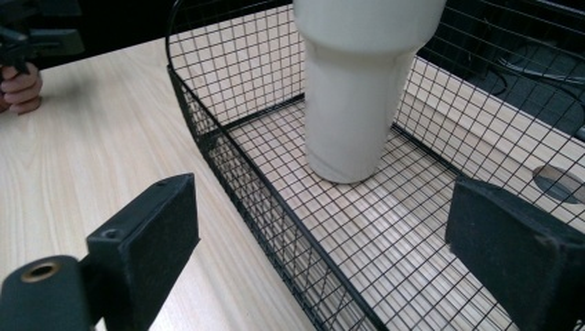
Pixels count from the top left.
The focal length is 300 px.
Query: Locate a tumbler and estimate the distance from the camera (mm). If something is missing from the image, reply "NOT_FOUND".
Result: x=356, y=88, 210mm
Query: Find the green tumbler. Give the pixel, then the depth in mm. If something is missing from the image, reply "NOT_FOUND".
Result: NOT_FOUND
